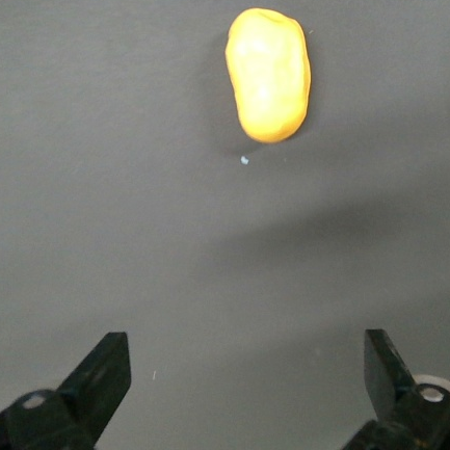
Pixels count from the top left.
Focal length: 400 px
| physical length of the potato at (268, 75) (cm) | 9.3 |
| the potato at (268, 75) real width (cm) | 5.7 |
